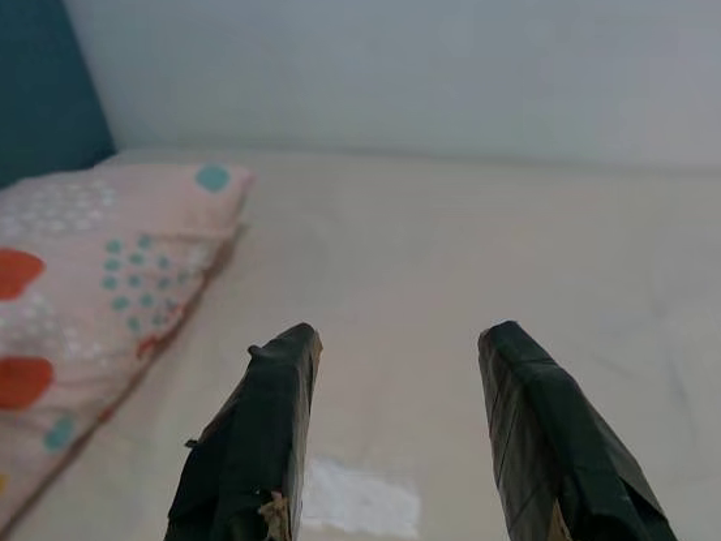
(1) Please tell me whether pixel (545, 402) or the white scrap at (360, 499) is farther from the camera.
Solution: The white scrap at (360, 499) is the farther one.
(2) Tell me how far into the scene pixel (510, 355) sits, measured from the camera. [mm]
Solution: That's 89 mm.
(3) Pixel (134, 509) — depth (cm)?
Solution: Pixel (134, 509) sits about 40.6 cm away.
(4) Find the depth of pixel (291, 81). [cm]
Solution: Around 86.8 cm.
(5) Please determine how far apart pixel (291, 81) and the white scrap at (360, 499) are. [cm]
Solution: Somewhere around 68.4 cm.
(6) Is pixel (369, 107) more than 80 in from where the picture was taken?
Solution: no
